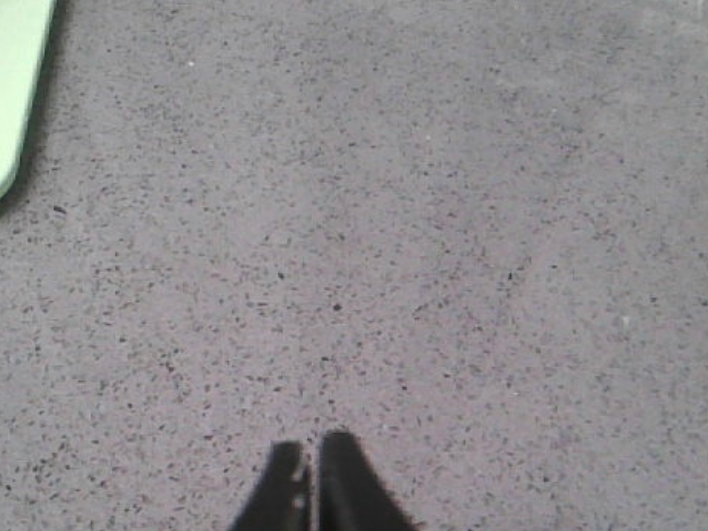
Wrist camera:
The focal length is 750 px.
<question>Need depth of point x=530, y=395 from the camera.</question>
<answer>27.8 cm from the camera.</answer>
<question>I want to know how far point x=530, y=395 is from point x=111, y=444.</question>
<answer>Close to 14.9 cm.</answer>
<question>Which has more distance from the camera: point x=214, y=412 or point x=26, y=152?</question>
<answer>Point x=26, y=152 is further.</answer>
<question>Is point x=114, y=482 at less than 10 cm from the camera?</question>
<answer>No.</answer>
<question>What is the distance between the camera and point x=470, y=485?</question>
<answer>Looks like 25.4 cm.</answer>
<question>Please tell me the depth of point x=291, y=424 as seen from the camera.</question>
<answer>Approximately 26.1 cm.</answer>
<question>At what distance from the camera does point x=111, y=444 appear?</question>
<answer>I'd say 24.9 cm.</answer>
